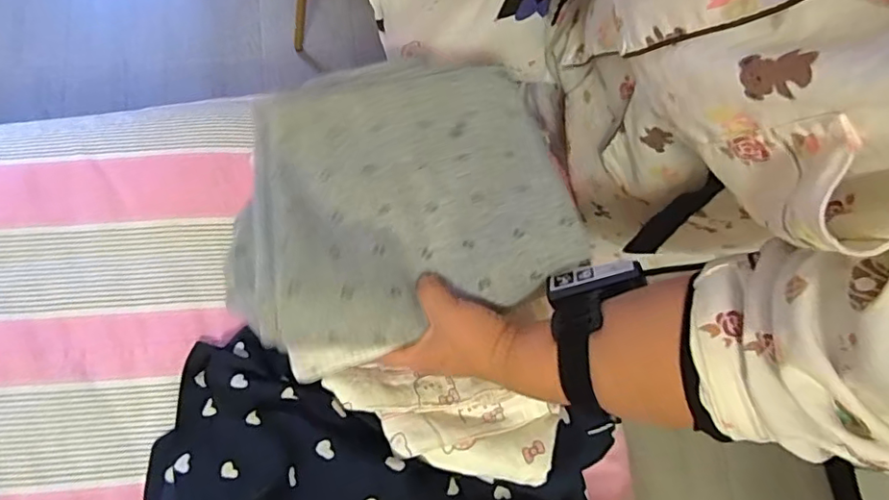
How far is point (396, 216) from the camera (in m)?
0.435
